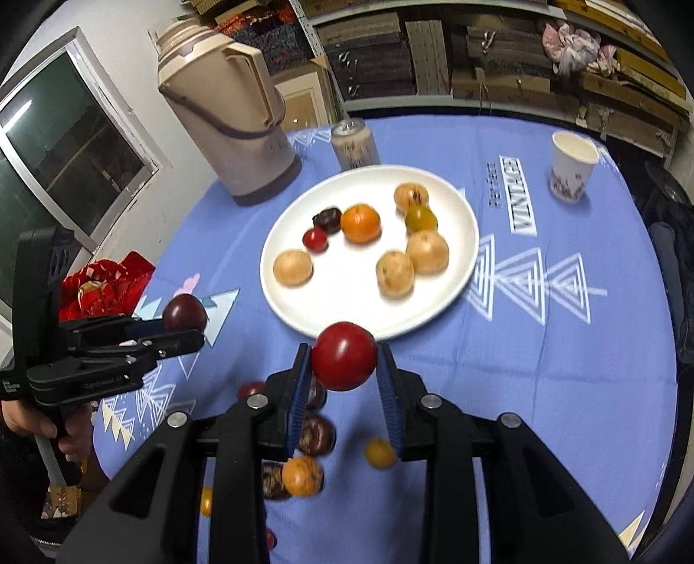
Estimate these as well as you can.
Q1. does the camera sit more than 30 centimeters from the spot at (339,466)
(yes/no)
A1. No.

Q2. is the spot at (462,129) closer than 20 centimeters to the camera
(yes/no)
A2. No.

Q3. the camera and the spot at (136,403) more than 50 centimeters apart? (yes/no)
A3. No.

Q4. Give the depth of the spot at (461,249) relative to the camera. Answer in centimeters.
A4. I'd estimate 26.0 centimeters.

Q5. The spot at (434,224) vs the spot at (132,210), which is nearer the lens?
A5. The spot at (434,224) is closest.

